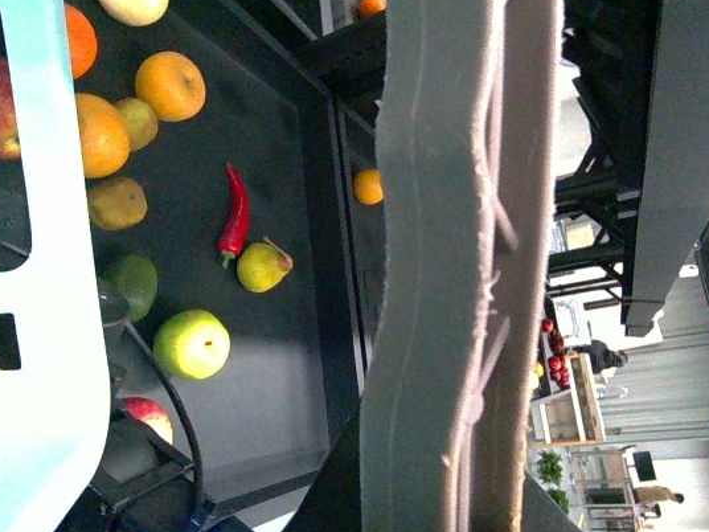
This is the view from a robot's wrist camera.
Q: Along the viewing direction, how far away is the spot at pixel x=117, y=199? [centimetres]
A: approximately 55.6 cm
Q: Going by depth from the camera, is the spot at pixel x=176, y=105 the nearer one relative to the spot at pixel x=249, y=24? Answer yes or no.
A: yes
Q: How far apart, point to point, are the spot at pixel x=250, y=310 and the spot at pixel x=176, y=105? [centimetres]
A: approximately 29.3 cm
Q: Given 40 cm, is the spot at pixel x=250, y=310 nearer the camera than that? Answer yes or no.
A: no
Q: Check whether the spot at pixel x=341, y=65 lies at a greater depth than the spot at pixel x=41, y=322. Answer yes or no.
A: yes
Q: Report the depth value at the spot at pixel x=57, y=69. [centimetres]
A: approximately 20.4 cm
